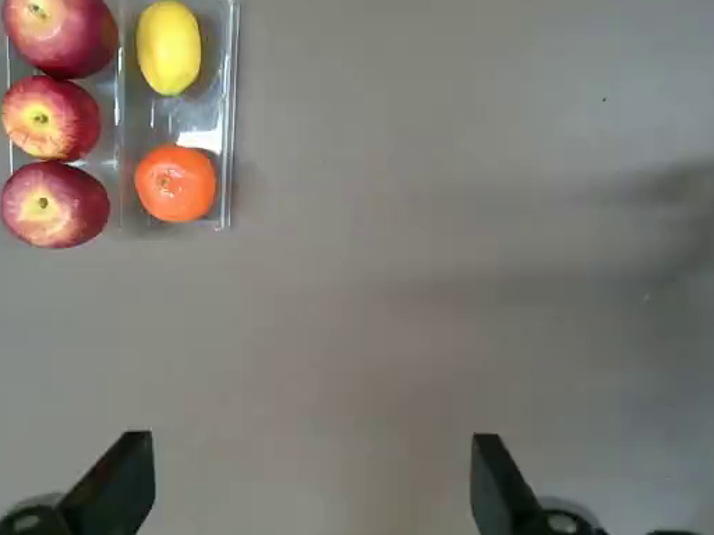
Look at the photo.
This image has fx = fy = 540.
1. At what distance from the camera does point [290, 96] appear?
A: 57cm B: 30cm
A
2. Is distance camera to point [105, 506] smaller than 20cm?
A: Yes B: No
A
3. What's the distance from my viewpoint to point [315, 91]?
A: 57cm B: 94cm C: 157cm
A
